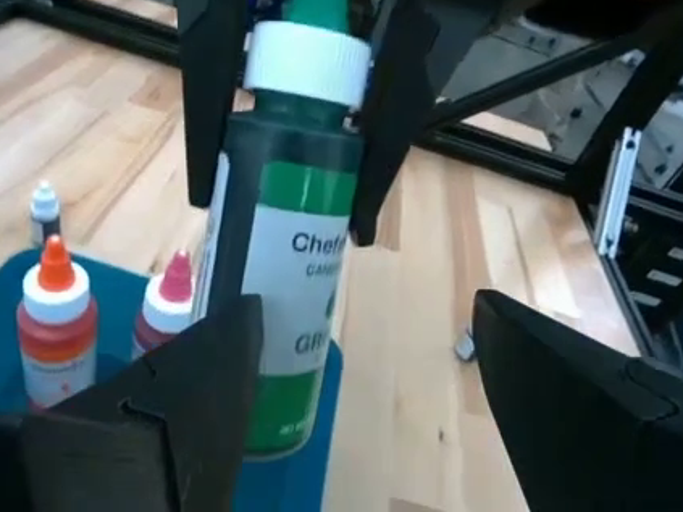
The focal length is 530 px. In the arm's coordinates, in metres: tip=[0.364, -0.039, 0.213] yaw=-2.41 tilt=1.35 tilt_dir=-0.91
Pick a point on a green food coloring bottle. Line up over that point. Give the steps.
Green food coloring bottle: at (294, 268)
Where the gripper would land: (332, 397)
Gap right in the picture: about -0.018 m
Gap up in the picture: about 0.005 m
Picture right, in the arm's axes = (cos(yaw), sin(yaw)) = (cos(-2.41), sin(-2.41)) = (-0.744, -0.668)
Picture up, in the arm's axes = (-sin(yaw), cos(yaw)) = (0.668, -0.744)
Move = gap right * picture right + gap up * picture up = -0.018 * (-0.744, -0.668) + 0.005 * (0.668, -0.744) = (0.017, 0.008) m
New position = tip + move = (0.364, -0.039) + (0.017, 0.008) = (0.381, -0.031) m
Length of the move = sqrt(0.017^2 + 0.008^2) = 0.019 m
Already lined up (within 0.02 m)? 0.019 < 0.02, so yes
